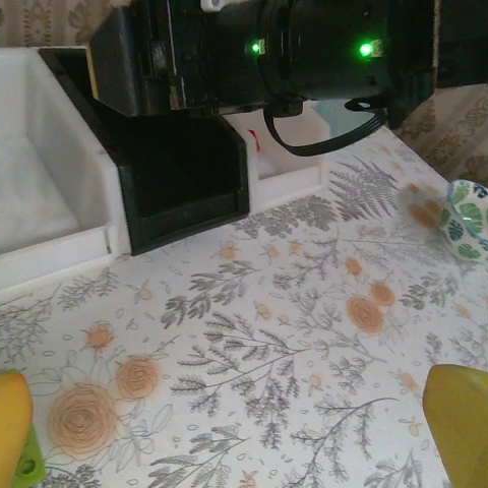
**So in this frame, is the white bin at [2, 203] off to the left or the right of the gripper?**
Left

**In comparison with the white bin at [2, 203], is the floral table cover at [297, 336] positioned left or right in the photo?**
Right

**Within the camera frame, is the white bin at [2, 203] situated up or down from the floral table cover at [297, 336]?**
Up

